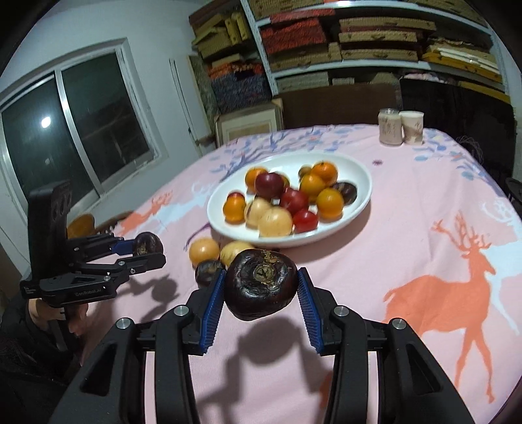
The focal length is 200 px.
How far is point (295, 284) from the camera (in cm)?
11.1
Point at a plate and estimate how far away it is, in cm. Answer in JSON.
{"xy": [352, 171], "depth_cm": 30.4}
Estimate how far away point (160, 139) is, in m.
1.319
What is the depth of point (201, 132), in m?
1.605
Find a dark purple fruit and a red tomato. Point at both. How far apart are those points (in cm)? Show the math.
Dark purple fruit: pixel (261, 281), depth ≈ 10.8 cm
Red tomato: pixel (305, 219), depth ≈ 23.2 cm
Gap across the image ≈ 6.2 cm
Depth gap = 23.2 - 10.8 = 12.4 cm
Straight-line distance = √(gap across the image² + depth gap²) = √(6.2² + 12.4²) = 13.9 cm
